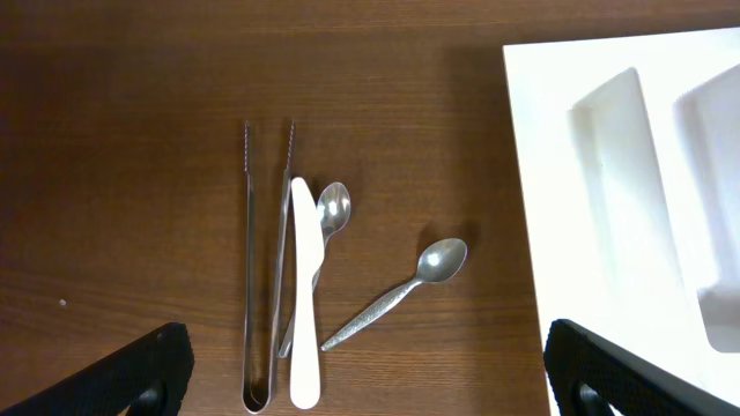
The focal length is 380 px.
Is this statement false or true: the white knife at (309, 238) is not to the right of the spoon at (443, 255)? True.
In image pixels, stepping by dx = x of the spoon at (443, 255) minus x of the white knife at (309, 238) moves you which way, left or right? Right.
